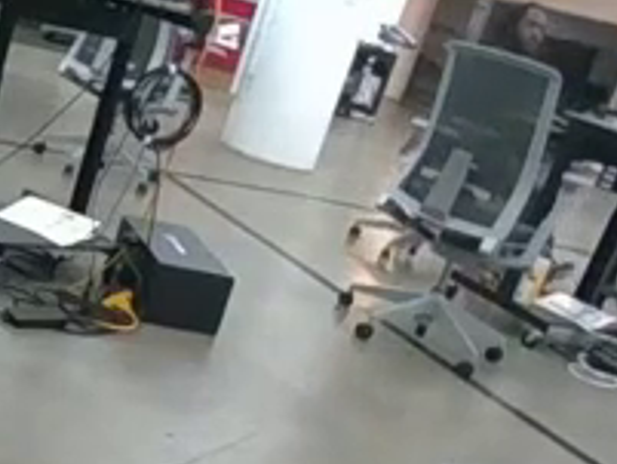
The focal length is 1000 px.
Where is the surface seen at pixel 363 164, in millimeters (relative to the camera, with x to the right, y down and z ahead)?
(252, -345, 5528)

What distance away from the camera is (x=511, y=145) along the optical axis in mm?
3437

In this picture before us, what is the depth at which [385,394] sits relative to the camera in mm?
3090

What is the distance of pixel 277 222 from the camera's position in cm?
444.2

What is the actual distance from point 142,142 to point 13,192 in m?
0.533

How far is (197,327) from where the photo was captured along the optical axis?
9.892ft

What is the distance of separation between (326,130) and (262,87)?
44.6cm

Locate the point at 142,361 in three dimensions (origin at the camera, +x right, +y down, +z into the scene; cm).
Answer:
(-45.6, 35.2, 269.8)

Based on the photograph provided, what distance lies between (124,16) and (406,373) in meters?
1.435

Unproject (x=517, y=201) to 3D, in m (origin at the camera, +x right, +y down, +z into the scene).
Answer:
(0.630, -0.086, 3.428)

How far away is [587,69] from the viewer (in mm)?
5531

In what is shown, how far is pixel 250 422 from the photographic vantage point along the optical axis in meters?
2.564

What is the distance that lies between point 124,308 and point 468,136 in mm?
1327

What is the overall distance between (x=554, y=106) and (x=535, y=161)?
0.175 metres

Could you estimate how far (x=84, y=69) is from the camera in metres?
3.858

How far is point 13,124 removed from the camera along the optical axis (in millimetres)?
3760

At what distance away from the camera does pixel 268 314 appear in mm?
3421
